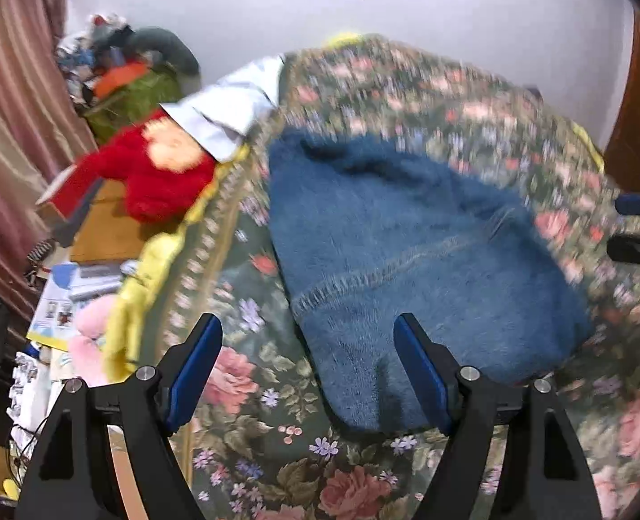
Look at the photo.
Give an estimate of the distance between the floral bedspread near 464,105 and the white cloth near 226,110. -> 46.1 cm
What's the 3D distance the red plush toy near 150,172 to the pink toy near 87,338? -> 33.7 cm
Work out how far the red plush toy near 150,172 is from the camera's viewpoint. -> 37.6 cm
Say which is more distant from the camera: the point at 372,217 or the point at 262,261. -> the point at 262,261
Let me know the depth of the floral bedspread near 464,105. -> 37.1 cm
